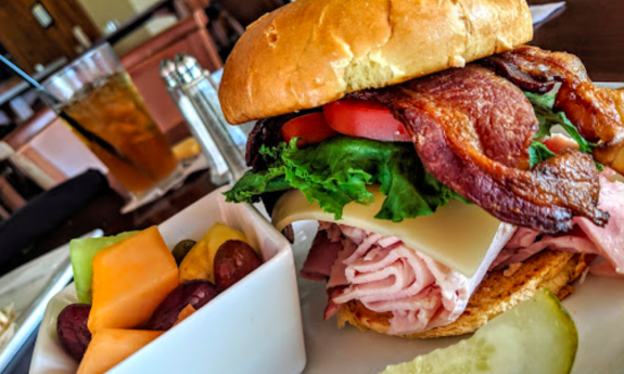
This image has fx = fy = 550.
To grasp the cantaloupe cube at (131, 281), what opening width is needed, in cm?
3.1

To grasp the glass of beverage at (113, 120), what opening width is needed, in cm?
8.4

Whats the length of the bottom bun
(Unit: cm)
10.5

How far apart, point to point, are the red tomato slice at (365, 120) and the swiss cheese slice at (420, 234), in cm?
4.8

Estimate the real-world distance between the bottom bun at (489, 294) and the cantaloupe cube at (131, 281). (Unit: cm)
14.1

